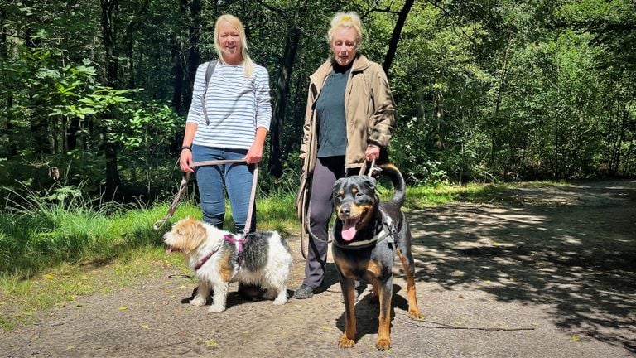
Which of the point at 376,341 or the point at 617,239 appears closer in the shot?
the point at 376,341

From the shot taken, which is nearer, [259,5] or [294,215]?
[294,215]

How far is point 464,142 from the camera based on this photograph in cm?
1756

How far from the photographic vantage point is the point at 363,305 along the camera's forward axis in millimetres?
4301

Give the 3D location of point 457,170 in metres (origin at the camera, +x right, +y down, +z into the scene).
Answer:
(4.87, -0.30, 16.89)

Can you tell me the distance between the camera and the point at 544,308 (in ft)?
14.0

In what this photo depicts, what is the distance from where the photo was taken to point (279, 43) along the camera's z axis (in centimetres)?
1991

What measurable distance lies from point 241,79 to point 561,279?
3.95 meters

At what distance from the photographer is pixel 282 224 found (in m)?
7.71

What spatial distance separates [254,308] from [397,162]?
12.0 meters

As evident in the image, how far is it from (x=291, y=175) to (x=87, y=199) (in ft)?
18.1

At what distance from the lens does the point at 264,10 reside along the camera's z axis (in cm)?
1569

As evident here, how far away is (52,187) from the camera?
357 inches

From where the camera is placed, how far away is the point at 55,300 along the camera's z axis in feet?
14.0

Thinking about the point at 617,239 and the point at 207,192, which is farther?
the point at 617,239

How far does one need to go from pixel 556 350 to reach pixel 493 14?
40.6ft

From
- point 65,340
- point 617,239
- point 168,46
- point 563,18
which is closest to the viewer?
point 65,340

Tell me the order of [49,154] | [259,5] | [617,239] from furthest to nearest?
[259,5] > [49,154] > [617,239]

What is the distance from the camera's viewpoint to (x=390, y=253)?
3.31 meters

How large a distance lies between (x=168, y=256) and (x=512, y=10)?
1528 cm

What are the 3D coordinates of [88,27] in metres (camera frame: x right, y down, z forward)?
(-4.77, -3.14, 10.05)

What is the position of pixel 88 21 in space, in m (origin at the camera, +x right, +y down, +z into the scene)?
(-4.85, -3.32, 10.23)

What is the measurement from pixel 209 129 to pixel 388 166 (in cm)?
156
